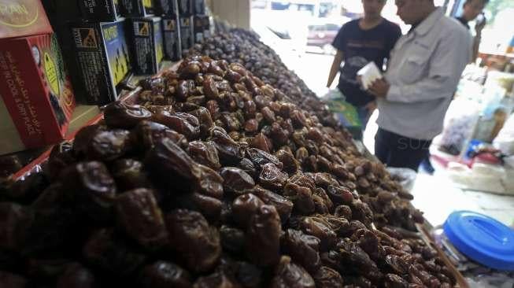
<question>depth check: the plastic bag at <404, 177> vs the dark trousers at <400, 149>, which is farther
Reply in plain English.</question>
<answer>Comparing the plastic bag at <404, 177> with the dark trousers at <400, 149>, the object at greater depth is the dark trousers.</answer>
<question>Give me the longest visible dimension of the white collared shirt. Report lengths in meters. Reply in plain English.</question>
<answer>Tip to tip, the white collared shirt measures about 0.64 m.</answer>
